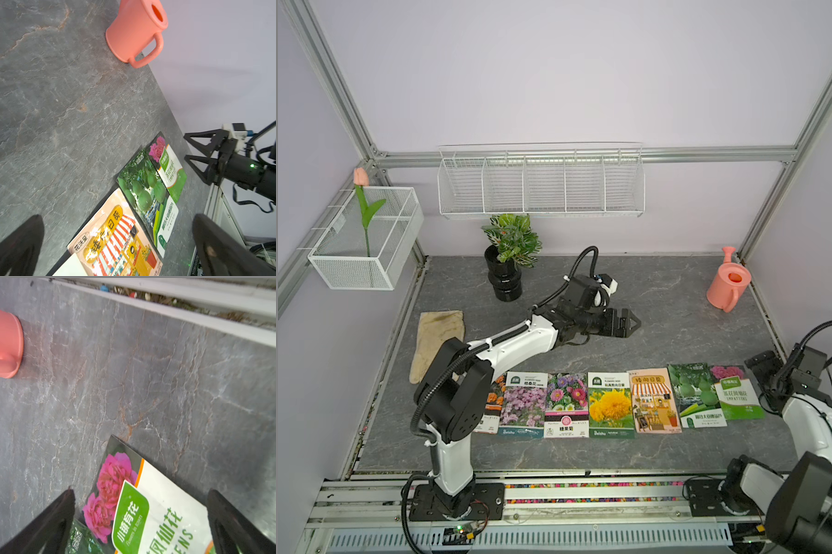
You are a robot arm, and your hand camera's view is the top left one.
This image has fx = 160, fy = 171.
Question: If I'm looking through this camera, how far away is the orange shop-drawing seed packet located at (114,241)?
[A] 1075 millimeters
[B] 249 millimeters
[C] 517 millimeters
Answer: B

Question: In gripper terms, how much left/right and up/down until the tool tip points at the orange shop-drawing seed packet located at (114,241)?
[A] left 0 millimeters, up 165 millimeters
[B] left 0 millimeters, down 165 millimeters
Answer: B

